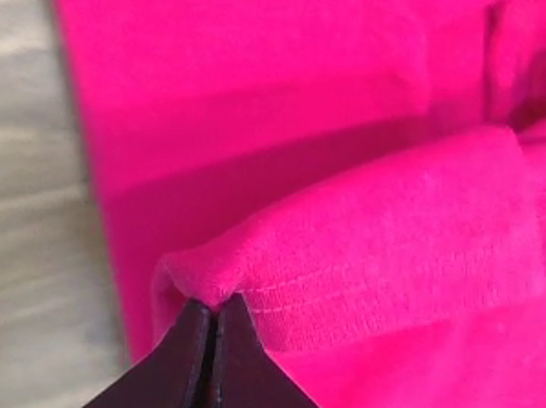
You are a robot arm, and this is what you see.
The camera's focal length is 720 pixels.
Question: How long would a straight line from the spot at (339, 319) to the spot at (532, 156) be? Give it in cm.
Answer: roughly 8.4 cm

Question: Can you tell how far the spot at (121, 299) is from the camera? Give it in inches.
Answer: Approximately 7.8 in.

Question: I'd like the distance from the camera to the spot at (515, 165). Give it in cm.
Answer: 17.6 cm from the camera.

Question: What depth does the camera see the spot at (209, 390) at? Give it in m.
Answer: I'd estimate 0.097 m.

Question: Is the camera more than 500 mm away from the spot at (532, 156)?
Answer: No.

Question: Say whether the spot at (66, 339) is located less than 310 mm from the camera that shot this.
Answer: Yes.

